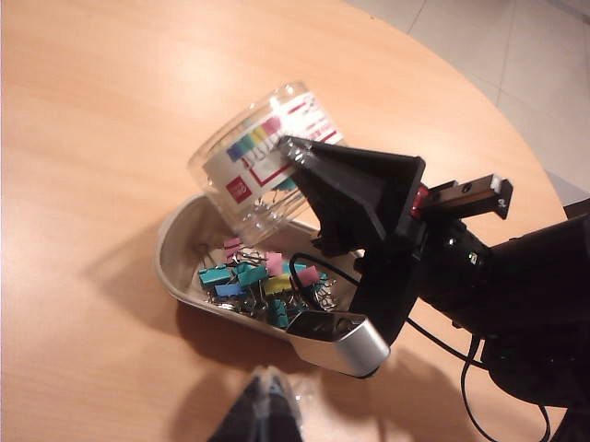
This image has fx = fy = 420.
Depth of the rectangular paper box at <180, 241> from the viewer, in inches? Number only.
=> 14.6
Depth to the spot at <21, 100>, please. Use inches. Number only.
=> 17.3
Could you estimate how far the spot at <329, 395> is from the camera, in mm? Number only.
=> 360
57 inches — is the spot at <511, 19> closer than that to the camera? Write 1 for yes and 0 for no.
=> 0
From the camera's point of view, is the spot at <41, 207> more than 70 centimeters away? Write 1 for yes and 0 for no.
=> 0
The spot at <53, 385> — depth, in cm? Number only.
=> 30.7
